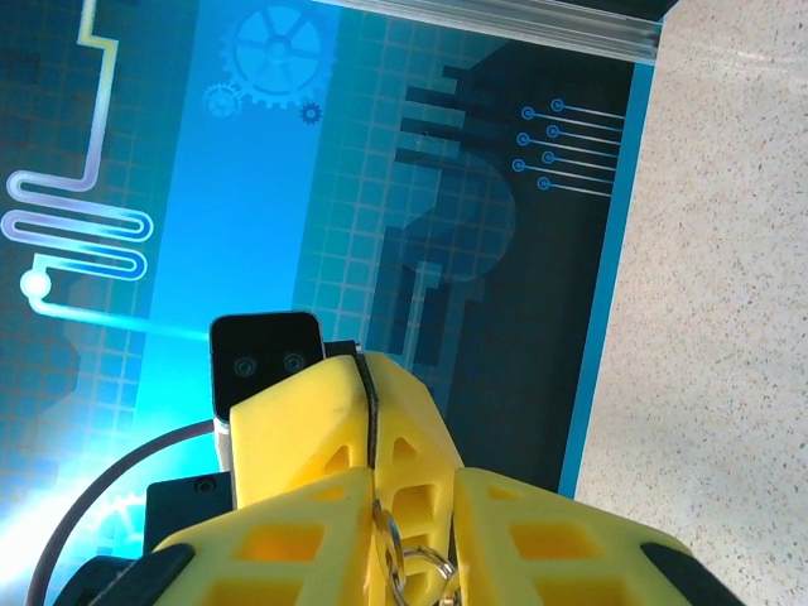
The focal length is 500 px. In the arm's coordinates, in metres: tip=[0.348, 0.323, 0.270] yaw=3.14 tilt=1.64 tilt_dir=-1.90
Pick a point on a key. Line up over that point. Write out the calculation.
Key: at (395, 552)
Where the gripper would land: (413, 491)
Offset right in the picture ≈ -0.016 m
Offset up in the picture ≈ 0.005 m (measured in the arm's xy plane; from this camera angle, the point appears below the landing spot)
Picture right, in the arm's axes = (cos(yaw), sin(yaw)) = (cos(3.14), sin(3.14)) = (-1.000, 0.002)
Picture up, in the arm's axes = (-sin(yaw), cos(yaw)) = (-0.002, -1.000)
Move = offset right * picture right + offset up * picture up = -0.016 * (-1.000, 0.002) + 0.005 * (-0.002, -1.000) = (0.016, -0.005) m
Target = tip + move = (0.348, 0.323) + (0.016, -0.005) = (0.364, 0.318) m
Length of the move = sqrt(0.016^2 + (-0.005)^2) = 0.017 m
Lined up already (within 0.02 m)? 0.017 < 0.02, so yes
